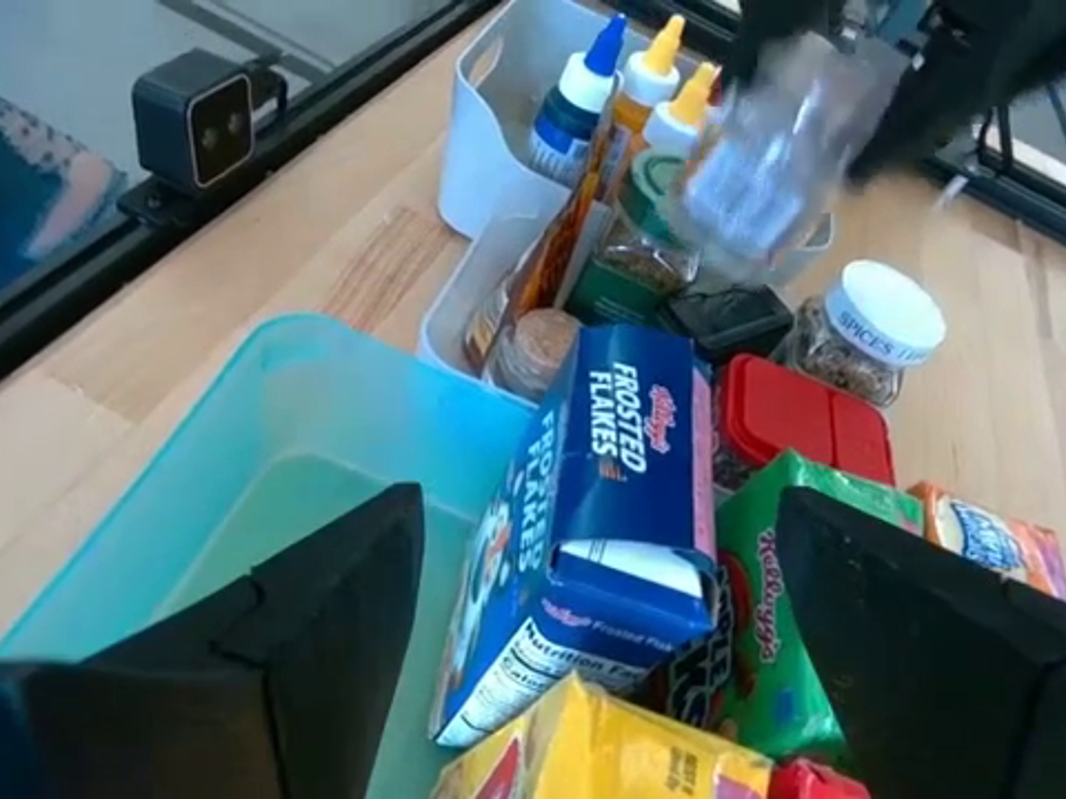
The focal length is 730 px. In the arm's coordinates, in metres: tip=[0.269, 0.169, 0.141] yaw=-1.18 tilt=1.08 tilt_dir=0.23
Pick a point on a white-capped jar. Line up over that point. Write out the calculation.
White-capped jar: pixel (878, 311)
Going straight down, the gripper lands at: (471, 708)
Gap right in the picture ≈ 0.136 m
Gap up in the picture ≈ 0.140 m
Picture right, in the arm's axes = (cos(yaw), sin(yaw)) = (cos(-1.18), sin(-1.18)) = (0.381, -0.925)
Picture up, in the arm's axes = (-sin(yaw), cos(yaw)) = (0.925, 0.381)
Move = gap right * picture right + gap up * picture up = 0.136 * (0.381, -0.925) + 0.140 * (0.925, 0.381) = (0.181, -0.072) m
Target = tip + move = (0.269, 0.169) + (0.181, -0.072) = (0.450, 0.097) m
Length of the move = sqrt(0.181^2 + (-0.072)^2) = 0.195 m
Lined up before moving (within 0.02 m)? 0.195 >= 0.02, so no
